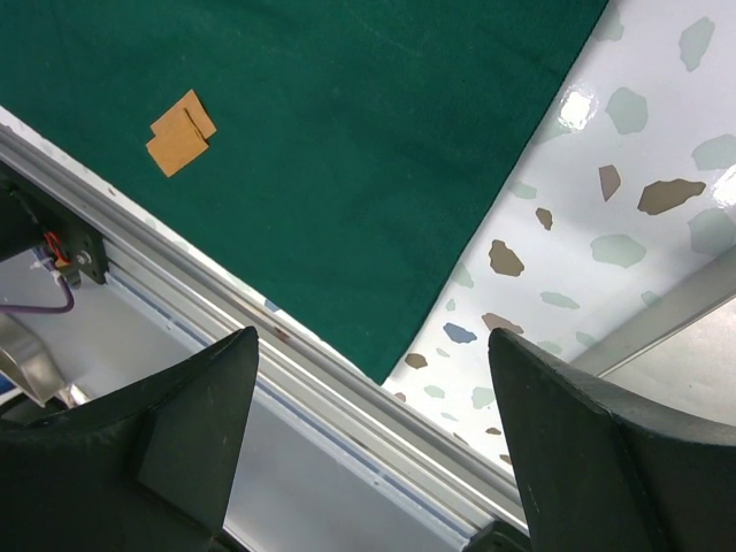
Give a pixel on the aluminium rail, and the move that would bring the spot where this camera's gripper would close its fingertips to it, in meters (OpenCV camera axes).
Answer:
[198,294], offset (-0.147, -0.008, 0.225)

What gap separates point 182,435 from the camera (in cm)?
9.0

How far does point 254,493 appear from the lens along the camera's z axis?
57.4 cm

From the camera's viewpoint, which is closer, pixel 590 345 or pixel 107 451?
pixel 107 451

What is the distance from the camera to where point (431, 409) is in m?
0.30

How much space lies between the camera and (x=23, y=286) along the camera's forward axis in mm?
623

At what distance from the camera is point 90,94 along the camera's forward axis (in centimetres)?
30.1

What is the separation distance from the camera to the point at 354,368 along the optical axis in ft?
1.04

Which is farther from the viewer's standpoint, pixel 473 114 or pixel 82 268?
pixel 82 268

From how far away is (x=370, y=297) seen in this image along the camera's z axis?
26.3cm

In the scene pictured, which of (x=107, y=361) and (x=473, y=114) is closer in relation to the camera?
(x=473, y=114)

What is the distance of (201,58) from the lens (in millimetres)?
232

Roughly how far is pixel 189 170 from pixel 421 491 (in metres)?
0.29

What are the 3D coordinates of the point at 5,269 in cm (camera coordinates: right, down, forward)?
(-52.1, -1.9, 62.5)

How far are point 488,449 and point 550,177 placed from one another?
0.18 m

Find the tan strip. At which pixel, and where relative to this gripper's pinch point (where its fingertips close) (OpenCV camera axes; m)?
[181,131], offset (-0.117, -0.110, 0.123)

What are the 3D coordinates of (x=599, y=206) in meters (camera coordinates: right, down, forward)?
(0.085, -0.029, 0.172)

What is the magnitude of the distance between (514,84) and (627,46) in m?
0.04

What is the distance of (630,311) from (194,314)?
0.34 metres
